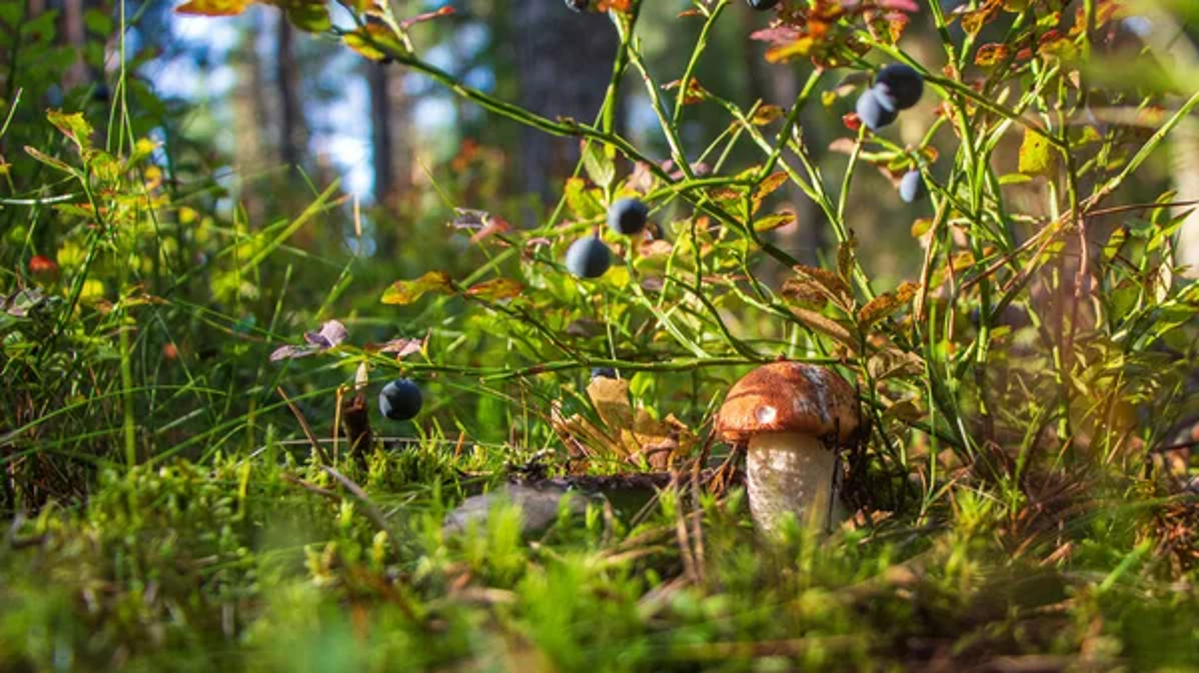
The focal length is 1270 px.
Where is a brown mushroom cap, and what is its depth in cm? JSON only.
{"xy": [790, 404], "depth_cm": 34.1}
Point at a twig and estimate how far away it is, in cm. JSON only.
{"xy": [306, 430], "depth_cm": 35.3}
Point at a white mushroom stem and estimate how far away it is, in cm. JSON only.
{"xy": [792, 482], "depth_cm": 34.9}
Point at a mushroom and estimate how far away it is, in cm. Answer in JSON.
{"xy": [790, 440], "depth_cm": 35.2}
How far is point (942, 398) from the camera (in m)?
0.354
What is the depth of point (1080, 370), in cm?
36.3
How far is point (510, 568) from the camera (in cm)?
28.7
